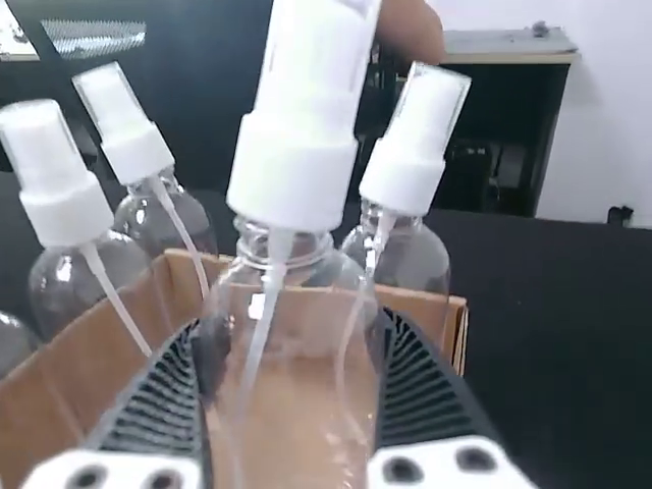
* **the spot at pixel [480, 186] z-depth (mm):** 1502
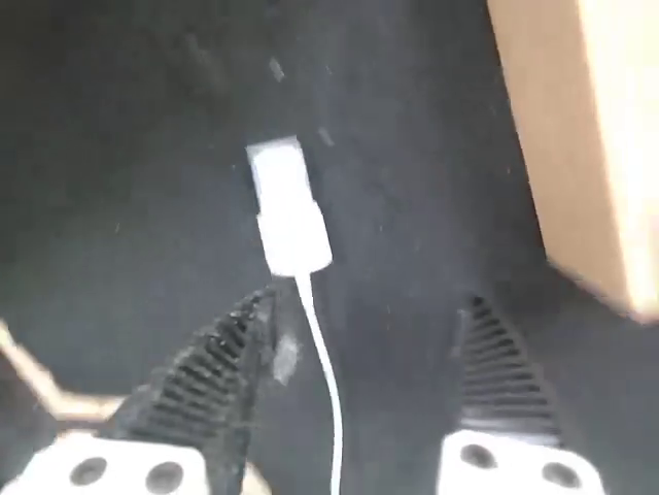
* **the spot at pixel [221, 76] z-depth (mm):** 165
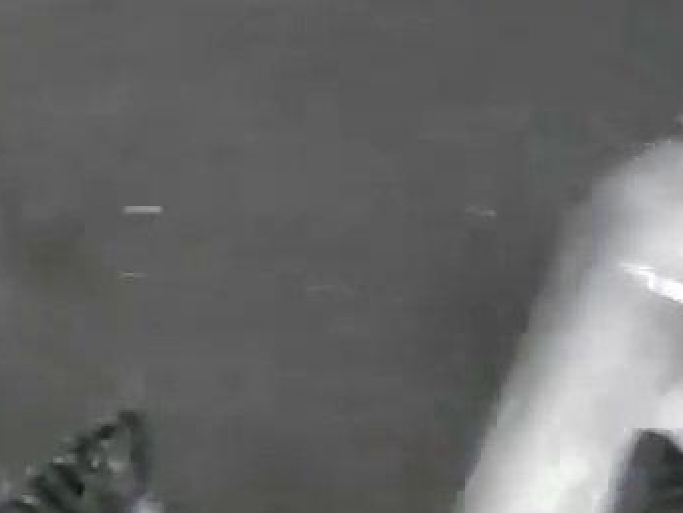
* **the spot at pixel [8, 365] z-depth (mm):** 187
